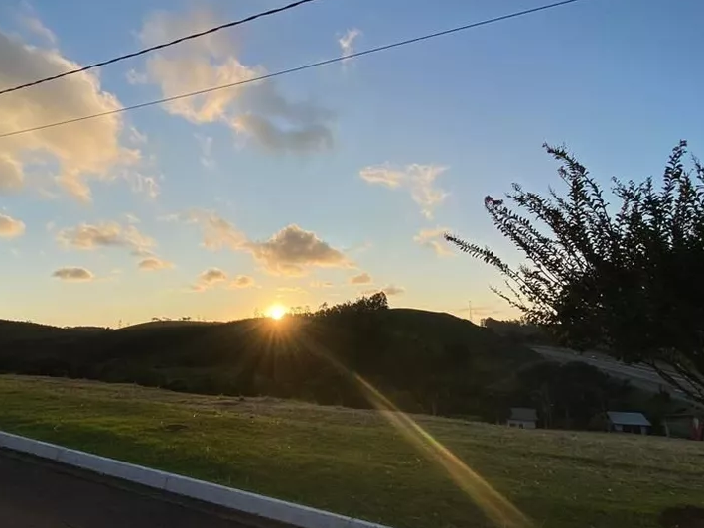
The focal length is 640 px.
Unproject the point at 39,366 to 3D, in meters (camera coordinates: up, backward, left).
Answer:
(-9.41, -56.93, 28.54)

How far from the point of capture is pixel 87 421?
36.5ft

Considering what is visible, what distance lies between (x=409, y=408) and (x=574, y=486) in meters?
49.4

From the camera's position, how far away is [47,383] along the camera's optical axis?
82.7ft

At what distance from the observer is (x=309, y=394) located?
178 feet

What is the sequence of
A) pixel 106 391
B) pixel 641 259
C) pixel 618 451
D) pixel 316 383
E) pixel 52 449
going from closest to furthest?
pixel 641 259
pixel 52 449
pixel 618 451
pixel 106 391
pixel 316 383

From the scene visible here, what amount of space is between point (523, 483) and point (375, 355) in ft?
233

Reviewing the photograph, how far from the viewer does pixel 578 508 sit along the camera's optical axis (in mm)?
6814

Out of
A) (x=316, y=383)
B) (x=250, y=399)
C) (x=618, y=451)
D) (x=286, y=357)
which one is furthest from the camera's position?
(x=286, y=357)

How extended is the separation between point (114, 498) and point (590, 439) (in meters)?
19.2

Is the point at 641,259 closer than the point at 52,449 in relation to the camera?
Yes

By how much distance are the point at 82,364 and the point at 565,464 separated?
6283 cm

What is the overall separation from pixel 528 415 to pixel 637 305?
62.4 meters

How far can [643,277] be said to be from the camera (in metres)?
5.65

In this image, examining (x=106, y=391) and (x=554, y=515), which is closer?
(x=554, y=515)

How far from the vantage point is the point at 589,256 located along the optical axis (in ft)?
20.0

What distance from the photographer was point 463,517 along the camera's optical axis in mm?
6317

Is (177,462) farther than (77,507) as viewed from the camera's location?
Yes

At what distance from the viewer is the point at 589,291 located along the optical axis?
604 centimetres

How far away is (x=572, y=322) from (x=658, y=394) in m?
68.2

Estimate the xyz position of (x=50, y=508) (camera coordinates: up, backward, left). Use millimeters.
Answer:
(-2366, -5986, 2915)

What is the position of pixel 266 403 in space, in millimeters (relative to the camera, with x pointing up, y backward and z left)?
(-5644, -25623, 3458)

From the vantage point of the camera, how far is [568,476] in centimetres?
966
